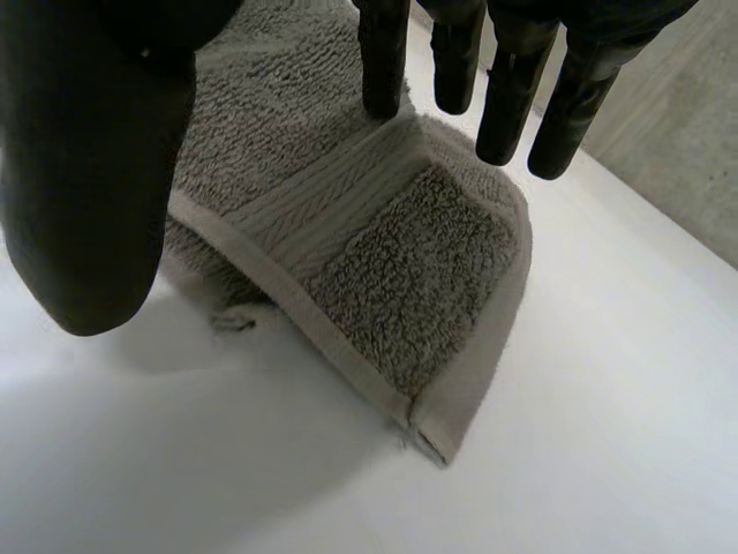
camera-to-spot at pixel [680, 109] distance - 0.489 m
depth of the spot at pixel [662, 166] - 0.510 m
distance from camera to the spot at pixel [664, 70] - 0.492 m
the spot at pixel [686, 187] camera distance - 0.498 m
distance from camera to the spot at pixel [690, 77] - 0.478 m
